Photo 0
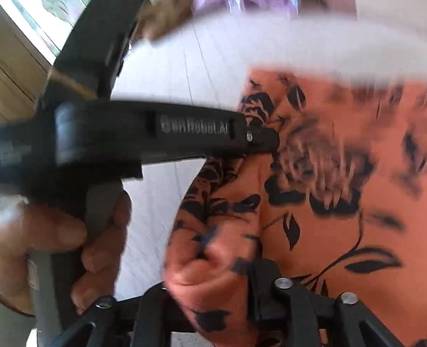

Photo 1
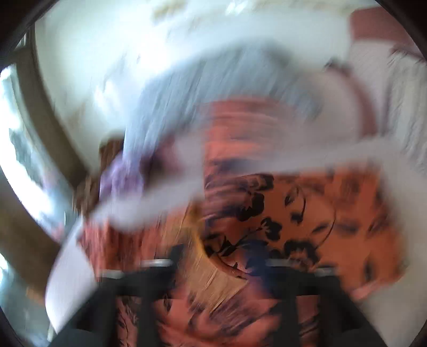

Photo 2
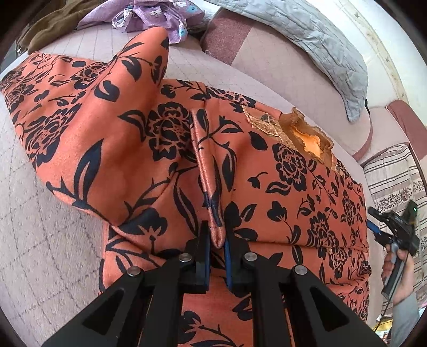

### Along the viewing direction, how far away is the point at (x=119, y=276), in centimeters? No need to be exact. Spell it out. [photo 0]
sixteen centimetres

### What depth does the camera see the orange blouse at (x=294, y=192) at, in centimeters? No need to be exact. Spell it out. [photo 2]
fifteen centimetres

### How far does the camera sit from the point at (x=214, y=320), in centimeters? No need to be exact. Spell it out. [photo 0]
six centimetres

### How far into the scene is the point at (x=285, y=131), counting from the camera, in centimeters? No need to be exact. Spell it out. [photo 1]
thirty-three centimetres

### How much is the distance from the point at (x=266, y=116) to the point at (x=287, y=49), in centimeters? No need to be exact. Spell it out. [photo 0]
twenty centimetres

